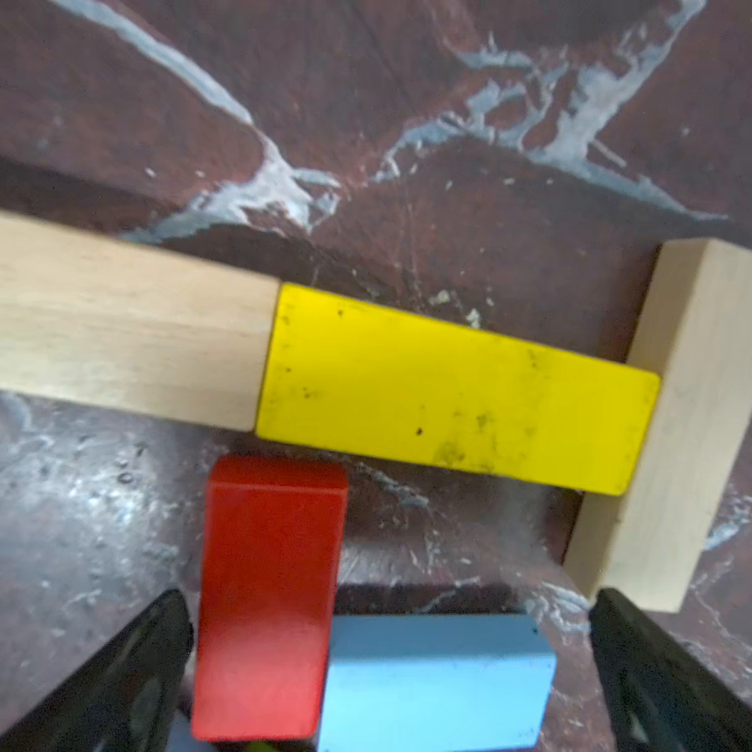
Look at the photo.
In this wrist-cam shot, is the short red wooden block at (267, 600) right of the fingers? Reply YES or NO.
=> NO.
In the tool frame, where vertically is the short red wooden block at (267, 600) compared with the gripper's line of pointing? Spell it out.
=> Up three millimetres.
